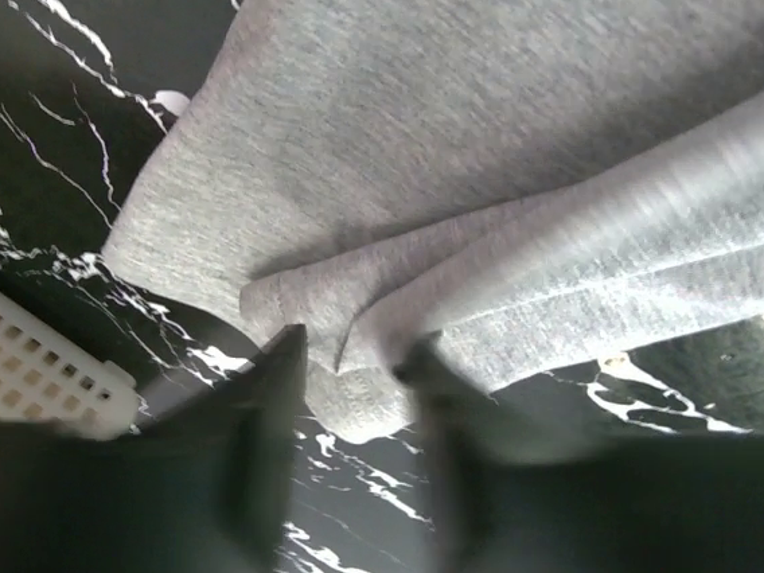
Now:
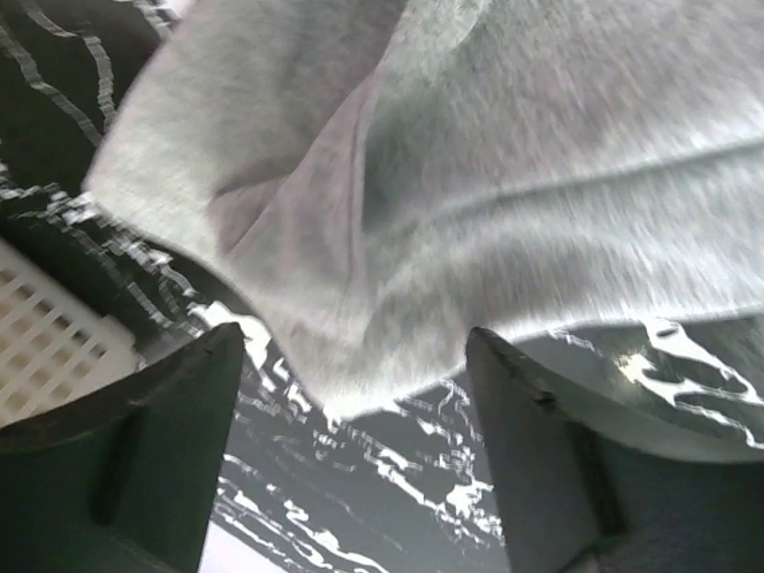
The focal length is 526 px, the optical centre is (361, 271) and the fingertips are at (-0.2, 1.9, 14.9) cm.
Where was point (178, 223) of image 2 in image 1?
[187, 285]
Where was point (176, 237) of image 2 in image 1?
[187, 297]
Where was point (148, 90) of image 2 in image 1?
[153, 175]
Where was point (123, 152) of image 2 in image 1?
[132, 227]
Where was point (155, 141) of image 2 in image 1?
[162, 218]
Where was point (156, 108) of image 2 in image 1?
[162, 190]
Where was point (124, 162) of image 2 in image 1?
[134, 235]
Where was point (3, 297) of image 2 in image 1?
[14, 352]
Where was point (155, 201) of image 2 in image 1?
[165, 267]
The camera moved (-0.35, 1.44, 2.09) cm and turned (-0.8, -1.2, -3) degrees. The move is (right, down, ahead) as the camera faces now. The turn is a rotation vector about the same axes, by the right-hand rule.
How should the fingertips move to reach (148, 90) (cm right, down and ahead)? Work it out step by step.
Match in image 1: (153, 175)
Lens distortion: small
Without the rotation = (153, 175) rotated by (0.8, 1.2, 3) degrees = (171, 158)
Shift in y = 158 - 90 = 68 px
Pixels from centre = 158 - 271 = -113 px
Depth = (focal length * move down - pixels from centre * move ahead) / shift = (526 * 1.44 - (-113) * 2.09) / 68 = (757.44 - (-236.17)) / 68 = 993.61 / 68 = 14.6 cm
Right of the camera = (x - centre x) * depth / focal length = (148 - 361) * 14.6 / 526 = -5.9 cm
Down from the camera = (y - centre y) * depth / focal length = (90 - 271) * 14.6 / 526 = -5.0 cm
From the fingertips = (right, down, depth) - fingertips = (-5.9, -5.0, 14.6) - (-0.2, 1.9, 14.9) = (-5.7, -6.9, -0.3) cm
Would the fingertips close on that exact spot? no
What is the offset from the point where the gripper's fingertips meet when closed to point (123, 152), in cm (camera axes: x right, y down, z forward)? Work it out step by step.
Match in image 1: (132, 227)
Lens distortion: small
Without the rotation = (132, 227) rotated by (0.8, 1.2, 3) degrees = (147, 208)
Shift in y = 208 - 152 = 56 px
Pixels from centre = 208 - 271 = -63 px
Depth = (focal length * move down - pixels from centre * move ahead) / shift = (526 * 1.44 - (-63) * 2.09) / 56 = (757.44 - (-131.67)) / 56 = 889.11 / 56 = 15.9 cm
Right of the camera = (x - centre x) * depth / focal length = (123 - 361) * 15.9 / 526 = -7.2 cm
Down from the camera = (y - centre y) * depth / focal length = (152 - 271) * 15.9 / 526 = -3.6 cm
From the fingertips = (right, down, depth) - fingertips = (-7.2, -3.6, 15.9) - (-0.2, 1.9, 14.9) = (-7.0, -5.5, 1.0) cm
Would the fingertips close on that exact spot? no
